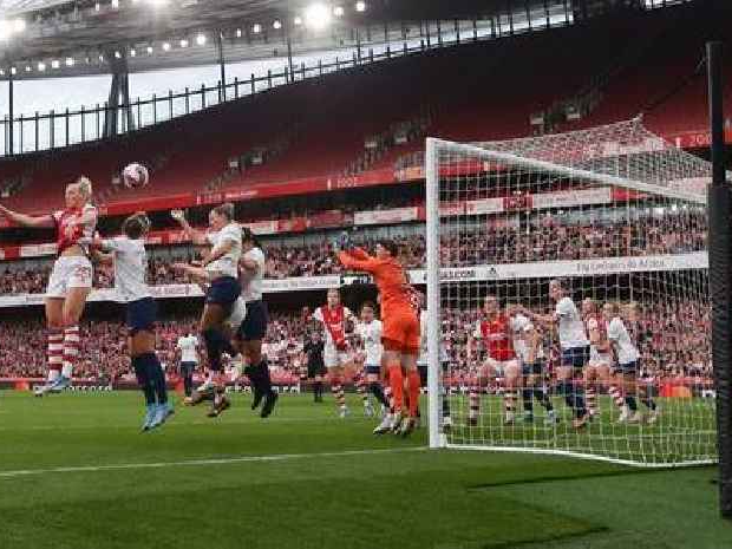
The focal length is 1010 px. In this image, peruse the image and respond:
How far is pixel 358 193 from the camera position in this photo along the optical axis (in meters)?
43.3

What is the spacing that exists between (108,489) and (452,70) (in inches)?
1691

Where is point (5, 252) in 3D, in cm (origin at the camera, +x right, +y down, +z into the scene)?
(-1842, -115, 5157)

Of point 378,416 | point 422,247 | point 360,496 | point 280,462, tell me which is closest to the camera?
point 360,496

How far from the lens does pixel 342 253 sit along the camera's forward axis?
11.9 meters

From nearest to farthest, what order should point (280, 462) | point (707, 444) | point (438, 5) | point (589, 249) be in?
point (280, 462) → point (707, 444) → point (589, 249) → point (438, 5)

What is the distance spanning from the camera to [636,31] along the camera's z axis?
44.5 metres

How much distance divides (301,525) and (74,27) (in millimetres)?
44812

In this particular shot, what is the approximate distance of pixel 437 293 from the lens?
11.1 meters

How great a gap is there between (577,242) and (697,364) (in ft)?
24.7

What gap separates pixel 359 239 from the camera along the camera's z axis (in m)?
42.7

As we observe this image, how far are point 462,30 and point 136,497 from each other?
48.9 metres

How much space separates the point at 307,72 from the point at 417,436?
4786 cm

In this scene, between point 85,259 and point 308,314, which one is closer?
point 85,259

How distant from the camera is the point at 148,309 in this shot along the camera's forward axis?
438 inches

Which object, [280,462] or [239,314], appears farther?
[239,314]

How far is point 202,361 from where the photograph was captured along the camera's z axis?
40969 millimetres

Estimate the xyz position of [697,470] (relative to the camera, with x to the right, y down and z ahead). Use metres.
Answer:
(2.97, 1.76, 9.08)

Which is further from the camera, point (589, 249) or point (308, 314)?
point (308, 314)

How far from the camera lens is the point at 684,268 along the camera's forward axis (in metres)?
14.9

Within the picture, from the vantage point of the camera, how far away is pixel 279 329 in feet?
142

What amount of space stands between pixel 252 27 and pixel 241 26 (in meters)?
0.93

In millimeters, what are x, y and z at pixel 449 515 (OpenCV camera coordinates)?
(532, 1540, 6467)
